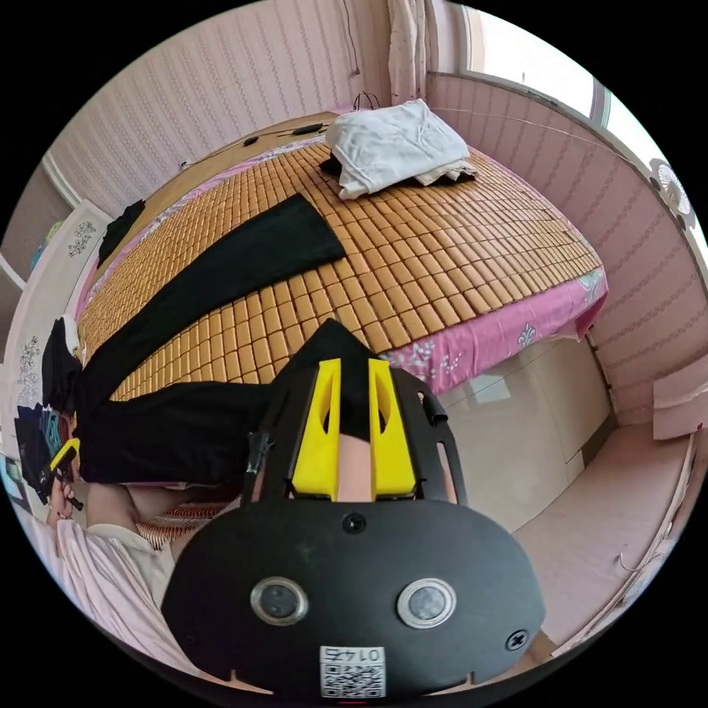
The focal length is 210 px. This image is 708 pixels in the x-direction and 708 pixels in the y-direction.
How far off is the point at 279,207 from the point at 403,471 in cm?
48.8

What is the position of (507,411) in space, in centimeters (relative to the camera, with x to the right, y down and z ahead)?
(60.0, 19.0, 67.3)

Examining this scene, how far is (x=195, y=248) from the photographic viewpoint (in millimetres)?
364

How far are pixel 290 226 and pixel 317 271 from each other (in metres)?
0.131

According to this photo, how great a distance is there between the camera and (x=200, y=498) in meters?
0.367

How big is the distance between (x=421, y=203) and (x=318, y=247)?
21.4cm

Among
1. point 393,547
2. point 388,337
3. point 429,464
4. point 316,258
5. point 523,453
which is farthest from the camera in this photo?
point 523,453

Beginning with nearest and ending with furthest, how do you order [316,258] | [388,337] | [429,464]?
[429,464] < [388,337] < [316,258]

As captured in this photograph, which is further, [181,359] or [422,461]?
[181,359]

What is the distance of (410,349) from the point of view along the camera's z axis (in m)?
0.237

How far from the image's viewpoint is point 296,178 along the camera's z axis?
0.397 m

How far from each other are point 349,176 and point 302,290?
10.54 inches

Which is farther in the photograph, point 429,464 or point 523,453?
point 523,453

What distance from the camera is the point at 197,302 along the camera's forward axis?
292mm

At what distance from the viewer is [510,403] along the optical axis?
679 millimetres

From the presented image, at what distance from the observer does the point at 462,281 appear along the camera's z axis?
251mm

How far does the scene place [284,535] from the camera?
4.0 centimetres

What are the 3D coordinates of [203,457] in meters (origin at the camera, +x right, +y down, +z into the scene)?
(-0.211, 0.132, 0.226)

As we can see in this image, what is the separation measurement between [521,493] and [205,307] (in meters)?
1.143

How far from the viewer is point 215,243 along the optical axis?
337 millimetres

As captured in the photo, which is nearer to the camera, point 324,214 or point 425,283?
point 425,283

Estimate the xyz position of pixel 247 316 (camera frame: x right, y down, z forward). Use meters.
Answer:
(-0.154, -0.066, 0.274)

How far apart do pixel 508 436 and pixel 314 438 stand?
87.7 centimetres
